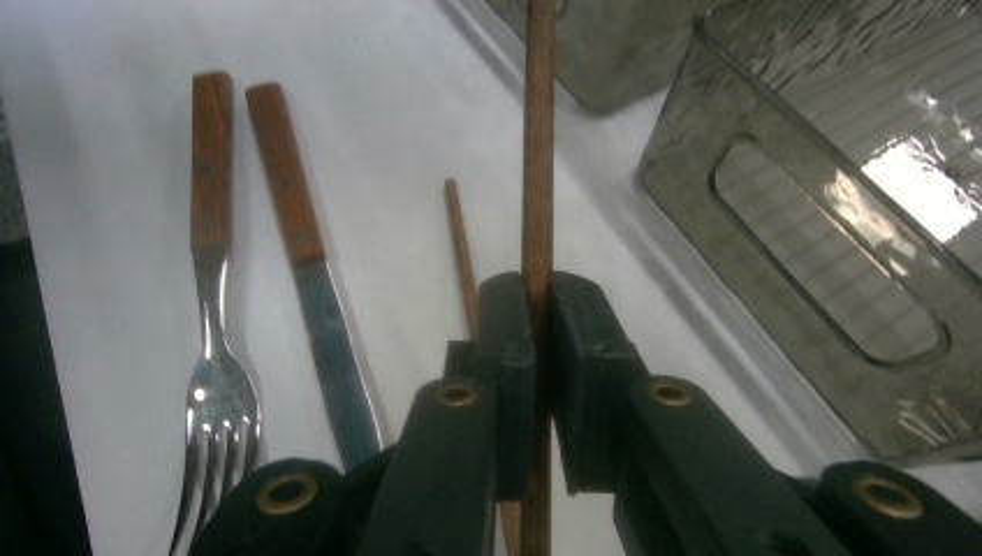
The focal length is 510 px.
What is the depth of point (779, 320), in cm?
18.4
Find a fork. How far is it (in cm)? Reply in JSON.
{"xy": [223, 399], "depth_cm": 17.4}
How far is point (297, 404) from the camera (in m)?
0.18
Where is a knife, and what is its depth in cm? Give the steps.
Pixel: (341, 388)
Edges: (294, 279), (330, 269)
Apparent size = sqrt((330 - 294)**2 + (279 - 269)**2) = 37 px
True size ~ 1.4 cm
Distance = focal length * true size / apparent size = 510 * 1.4 / 37 = 19.3 cm
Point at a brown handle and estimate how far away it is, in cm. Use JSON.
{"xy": [265, 96], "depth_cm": 22.8}
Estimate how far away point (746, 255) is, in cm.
18.3
